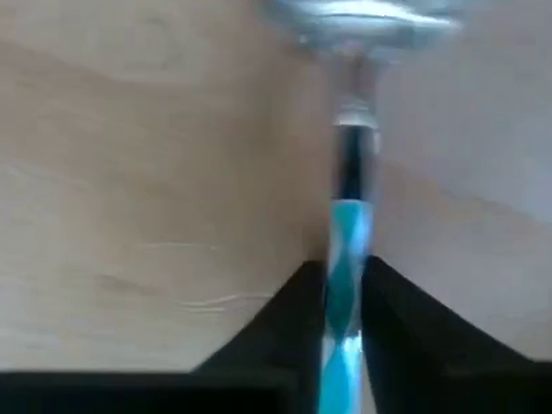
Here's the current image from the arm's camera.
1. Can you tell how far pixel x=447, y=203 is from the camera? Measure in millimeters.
96 mm.
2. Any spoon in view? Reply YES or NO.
YES.
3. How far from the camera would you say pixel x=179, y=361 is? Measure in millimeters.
119 mm.
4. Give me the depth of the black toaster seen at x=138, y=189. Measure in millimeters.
I can't see the black toaster here.
